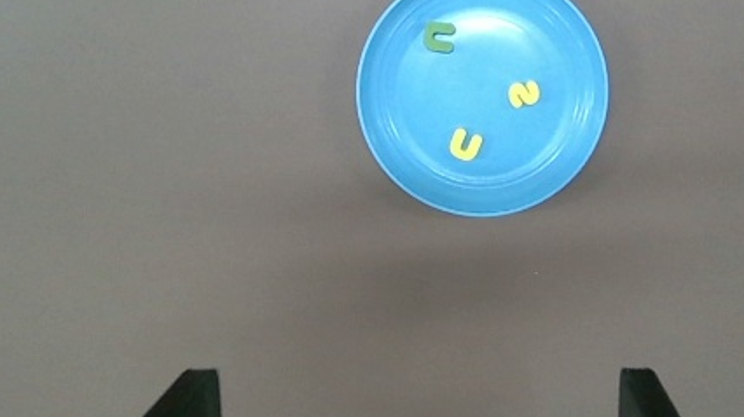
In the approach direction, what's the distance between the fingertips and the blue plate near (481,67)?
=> 39.0 cm
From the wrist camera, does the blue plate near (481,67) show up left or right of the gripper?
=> right
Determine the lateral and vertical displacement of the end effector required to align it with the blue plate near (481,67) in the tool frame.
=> right by 2.3 cm, up by 7.7 cm
